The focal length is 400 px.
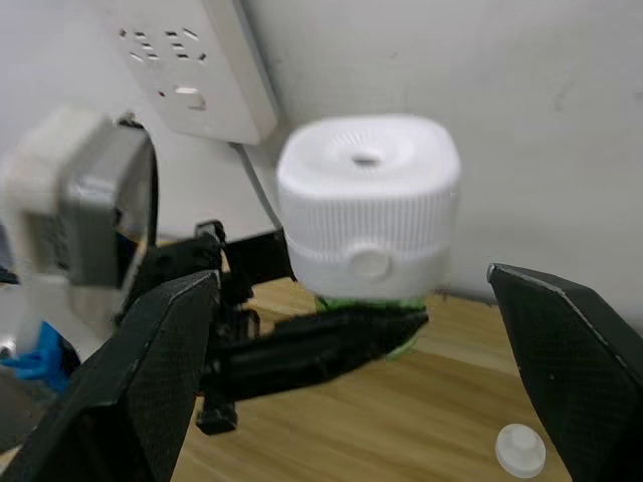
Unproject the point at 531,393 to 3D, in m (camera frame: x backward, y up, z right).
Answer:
(-0.081, -0.033, 0.044)

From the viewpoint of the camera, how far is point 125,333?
0.226 ft

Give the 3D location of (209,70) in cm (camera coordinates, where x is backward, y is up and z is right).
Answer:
(-21.1, 9.1, -6.3)

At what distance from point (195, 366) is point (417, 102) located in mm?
195

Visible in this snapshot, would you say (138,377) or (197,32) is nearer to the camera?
(138,377)

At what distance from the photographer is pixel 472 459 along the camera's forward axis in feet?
0.820

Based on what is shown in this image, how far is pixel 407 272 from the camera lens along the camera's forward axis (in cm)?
10.9

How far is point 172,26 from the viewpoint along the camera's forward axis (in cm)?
19.7

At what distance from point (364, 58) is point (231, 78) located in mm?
74

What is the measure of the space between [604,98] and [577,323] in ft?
0.577

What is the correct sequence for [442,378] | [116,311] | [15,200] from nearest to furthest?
[15,200]
[116,311]
[442,378]

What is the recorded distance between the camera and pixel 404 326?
0.122 metres

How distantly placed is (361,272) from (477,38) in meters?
0.150

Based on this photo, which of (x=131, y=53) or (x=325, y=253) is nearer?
(x=325, y=253)

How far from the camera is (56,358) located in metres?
0.123

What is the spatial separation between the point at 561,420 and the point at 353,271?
0.191 feet

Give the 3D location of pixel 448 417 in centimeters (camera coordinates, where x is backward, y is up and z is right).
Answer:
(-27.0, -12.5, 8.6)

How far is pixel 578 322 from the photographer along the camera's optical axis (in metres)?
0.070

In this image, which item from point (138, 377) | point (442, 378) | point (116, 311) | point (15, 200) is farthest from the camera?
point (442, 378)

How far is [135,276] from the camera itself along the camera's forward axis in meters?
0.126

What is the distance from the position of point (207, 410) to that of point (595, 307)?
0.124m

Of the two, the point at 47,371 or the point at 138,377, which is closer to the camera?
the point at 138,377

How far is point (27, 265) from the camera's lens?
97 millimetres
